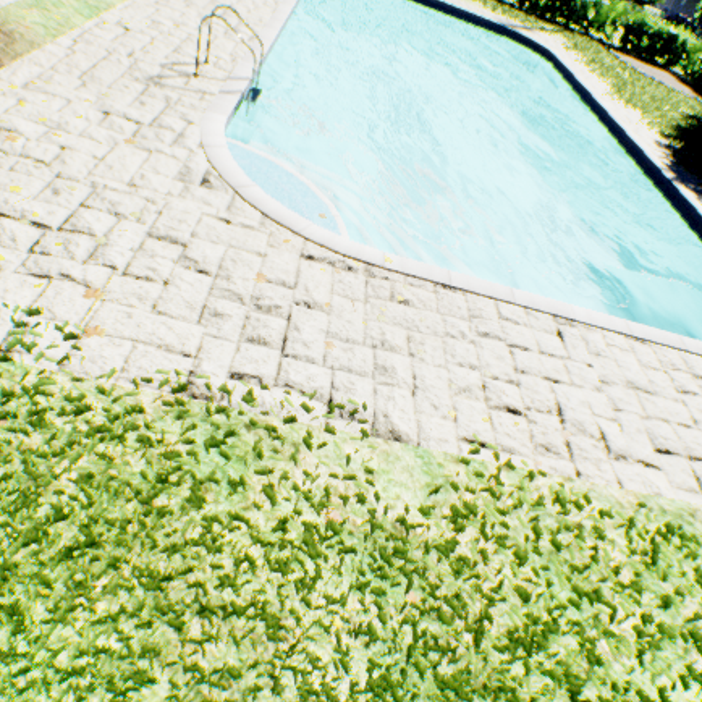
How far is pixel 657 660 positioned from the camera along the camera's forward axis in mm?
3589

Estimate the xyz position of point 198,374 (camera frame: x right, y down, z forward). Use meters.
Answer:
(-1.19, 0.17, 4.13)

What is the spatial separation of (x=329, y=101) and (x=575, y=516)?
1539cm

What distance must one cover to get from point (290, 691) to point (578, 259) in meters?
12.3

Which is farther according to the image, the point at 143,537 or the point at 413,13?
the point at 413,13

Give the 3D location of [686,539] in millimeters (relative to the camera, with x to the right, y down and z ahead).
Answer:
(2837, 1576, 4336)

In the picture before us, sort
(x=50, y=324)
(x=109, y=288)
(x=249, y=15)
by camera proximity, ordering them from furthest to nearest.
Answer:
(x=249, y=15) > (x=109, y=288) > (x=50, y=324)

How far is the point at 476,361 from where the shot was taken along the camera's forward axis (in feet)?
17.2

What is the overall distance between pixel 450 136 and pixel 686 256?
360 inches

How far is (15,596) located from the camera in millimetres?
2841

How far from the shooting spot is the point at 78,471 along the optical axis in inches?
131

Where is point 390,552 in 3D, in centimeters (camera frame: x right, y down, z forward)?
(28, 135, 358)

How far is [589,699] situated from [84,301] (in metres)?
4.55

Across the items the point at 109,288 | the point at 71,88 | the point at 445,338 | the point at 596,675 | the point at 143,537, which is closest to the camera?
the point at 143,537

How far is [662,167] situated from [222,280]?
495 inches

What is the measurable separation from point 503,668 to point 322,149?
12.2 meters

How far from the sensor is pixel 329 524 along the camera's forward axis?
3.52 meters

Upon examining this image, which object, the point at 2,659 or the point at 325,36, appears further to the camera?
the point at 325,36

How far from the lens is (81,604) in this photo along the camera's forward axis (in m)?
2.88

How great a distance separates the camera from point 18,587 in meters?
2.87

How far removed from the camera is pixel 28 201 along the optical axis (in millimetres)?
4940

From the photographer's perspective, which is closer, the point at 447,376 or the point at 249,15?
the point at 447,376

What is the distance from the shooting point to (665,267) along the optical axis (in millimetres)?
11635
